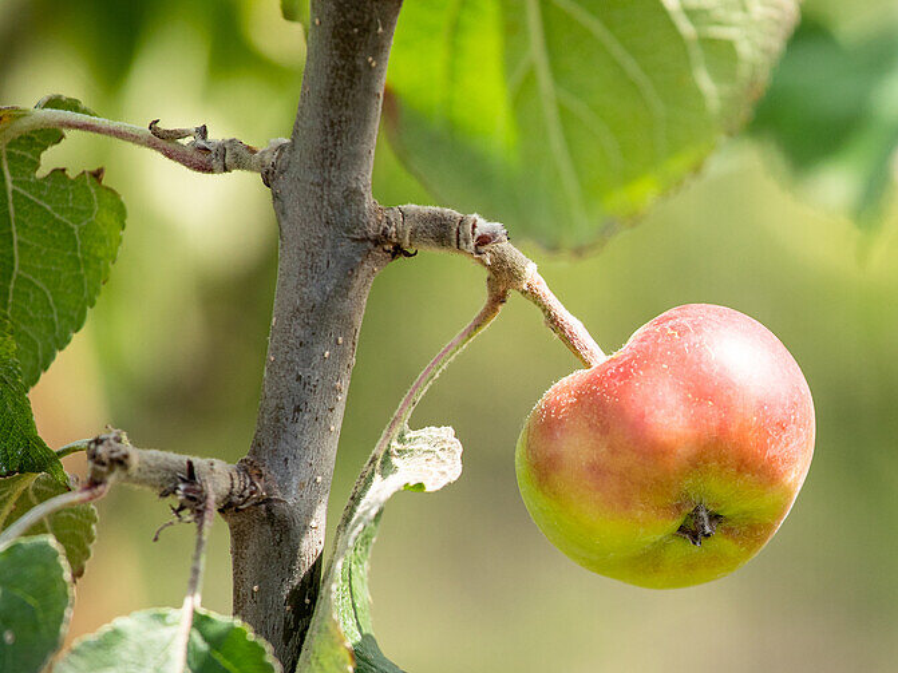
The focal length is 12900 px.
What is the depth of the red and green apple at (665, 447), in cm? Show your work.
Opposite edges: (516, 447), (815, 445)
True size ≈ 5.0 cm
Size in pixels = √((815 - 516)² + (447 - 445)²) = 299 px
Depth = focal length · true size / size in pixels = 12900 · 5.0 / 299 = 215.7 cm
